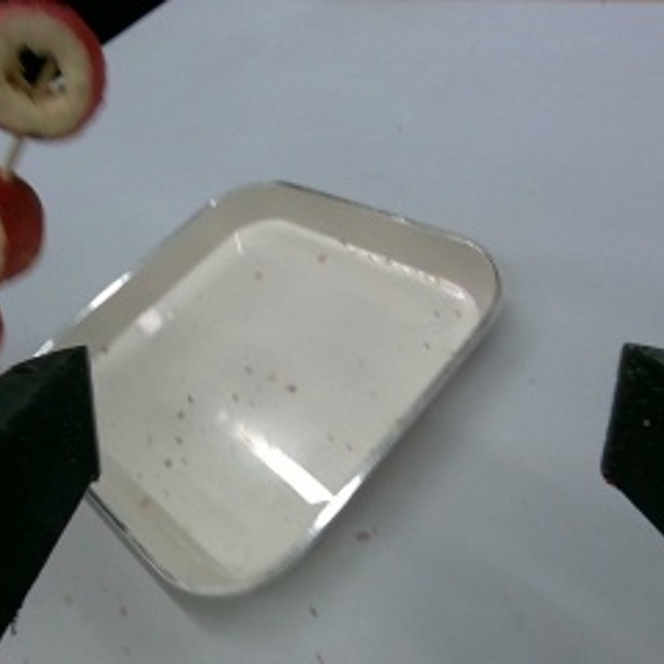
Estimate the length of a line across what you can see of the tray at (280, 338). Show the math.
Real size ≈ 15.1 cm
Opposite edges: (106, 517), (403, 220)
Size in pixels = sqrt((403 - 106)^2 + (517 - 220)^2) = 420 px
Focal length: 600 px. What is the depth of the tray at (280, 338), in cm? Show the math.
Distance from the camera = focal length * real size / size in pixels = 600 * 15.1 / 420 = 21.6 cm
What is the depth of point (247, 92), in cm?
39.4
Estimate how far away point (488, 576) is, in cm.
15.9
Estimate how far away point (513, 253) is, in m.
0.23
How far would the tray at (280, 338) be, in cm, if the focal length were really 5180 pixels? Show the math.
Distance from the camera = focal length * real size / size in pixels = 5180 * 15.1 / 420 = 186.2 cm
